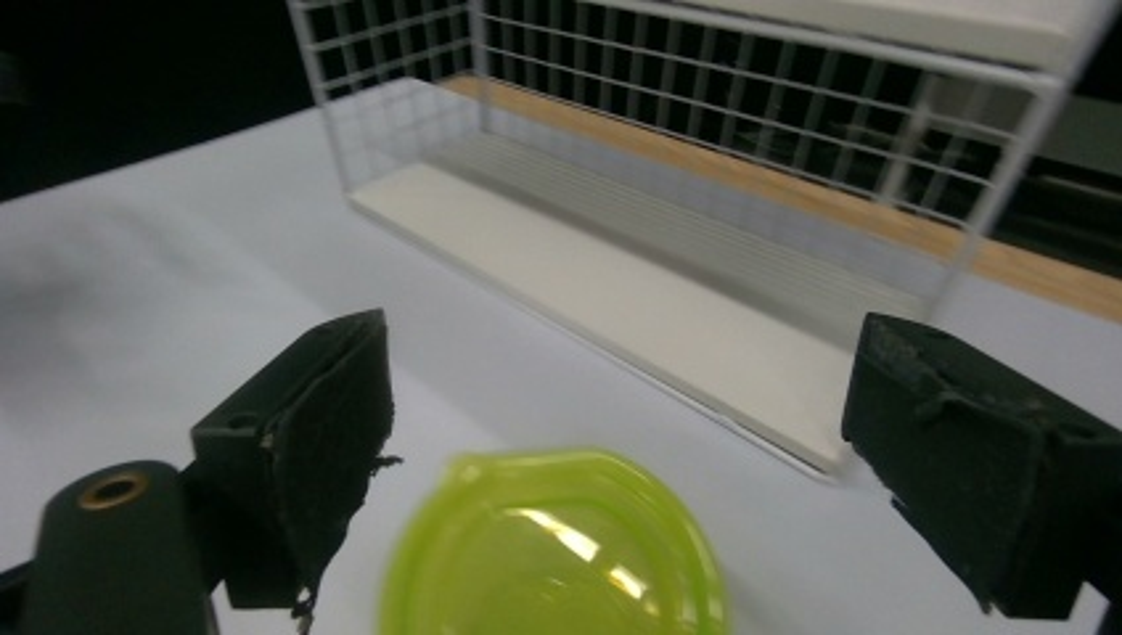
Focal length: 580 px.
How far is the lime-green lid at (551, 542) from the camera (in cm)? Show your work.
Physical span: about 9.9 cm
Edge pixels: (400, 542), (705, 542)
Span in pixels = 705 - 400 = 305 px
Depth = focal length * physical span / span in pixels = 580 * 9.9 / 305 = 18.8 cm
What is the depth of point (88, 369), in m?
0.329
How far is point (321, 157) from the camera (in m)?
0.536
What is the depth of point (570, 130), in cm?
56.3
